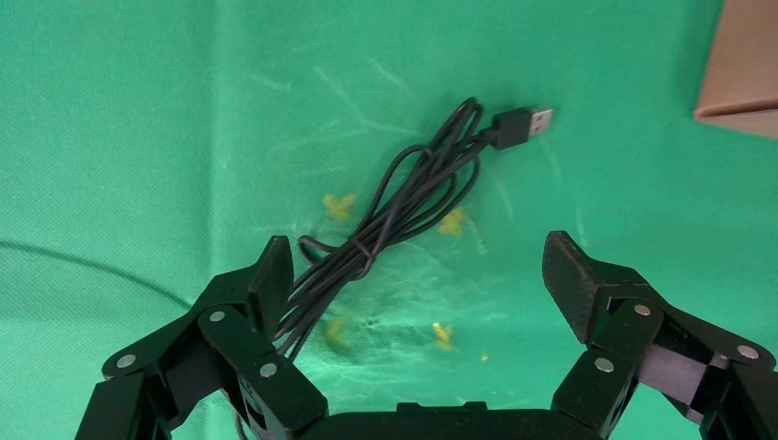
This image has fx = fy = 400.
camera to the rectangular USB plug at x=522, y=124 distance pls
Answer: Estimated at 18.3 centimetres.
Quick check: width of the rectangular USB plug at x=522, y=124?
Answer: Somewhere near 1.6 centimetres.
